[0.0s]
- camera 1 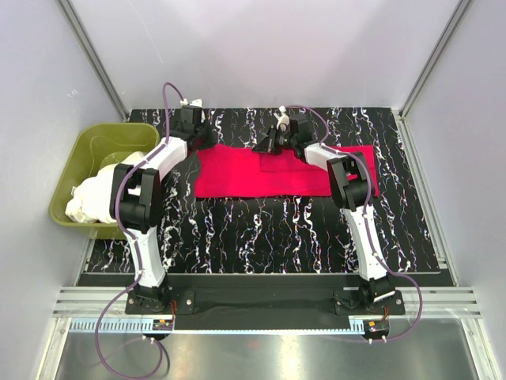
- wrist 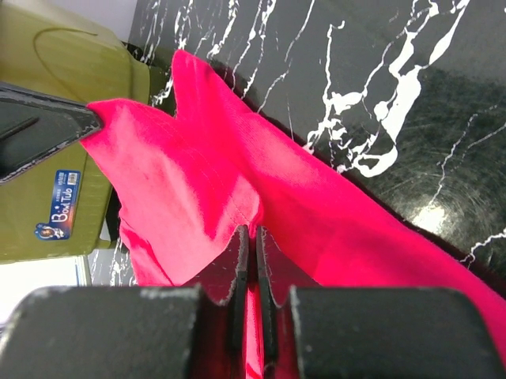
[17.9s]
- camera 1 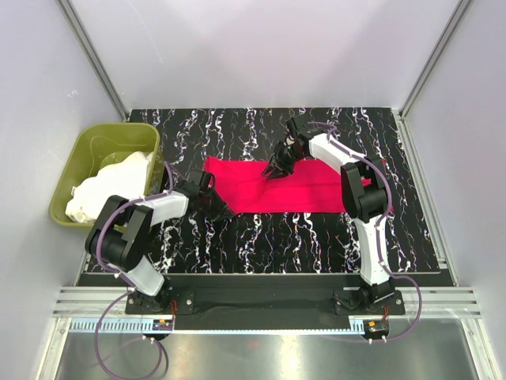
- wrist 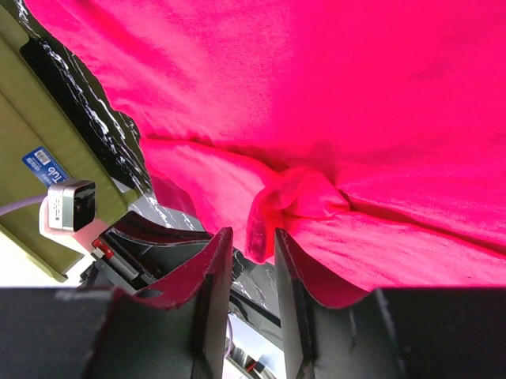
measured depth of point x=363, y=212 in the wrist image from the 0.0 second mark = 0.142 m
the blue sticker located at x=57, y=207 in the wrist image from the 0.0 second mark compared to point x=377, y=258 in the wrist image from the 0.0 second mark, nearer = point x=377, y=258 in the wrist image from the 0.0 second mark
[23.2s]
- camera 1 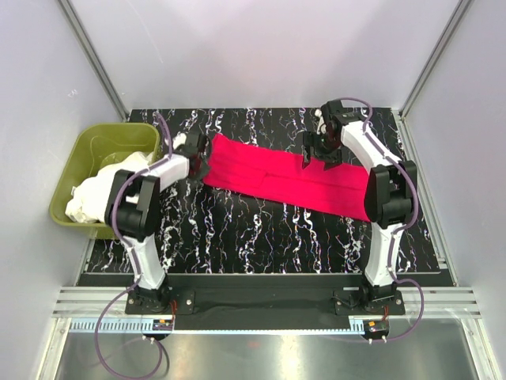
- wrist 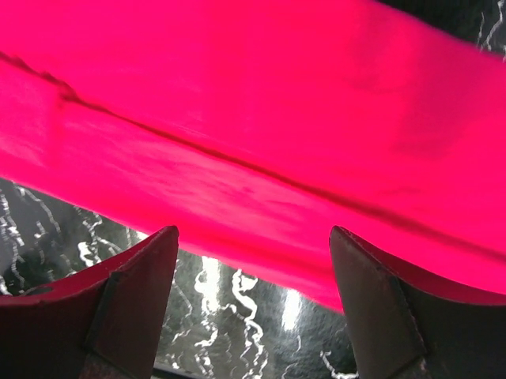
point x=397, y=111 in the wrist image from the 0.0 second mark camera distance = 0.138 m
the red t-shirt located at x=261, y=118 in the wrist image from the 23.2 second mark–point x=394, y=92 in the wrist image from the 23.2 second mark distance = 0.080 m
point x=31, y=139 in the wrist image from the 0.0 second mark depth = 0.201 m
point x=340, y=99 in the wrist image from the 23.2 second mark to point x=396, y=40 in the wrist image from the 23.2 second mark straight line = 0.041 m
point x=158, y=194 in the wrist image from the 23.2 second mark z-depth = 0.250 m
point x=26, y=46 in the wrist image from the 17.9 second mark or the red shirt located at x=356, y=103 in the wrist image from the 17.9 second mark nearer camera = the red shirt located at x=356, y=103 in the wrist image from the 17.9 second mark
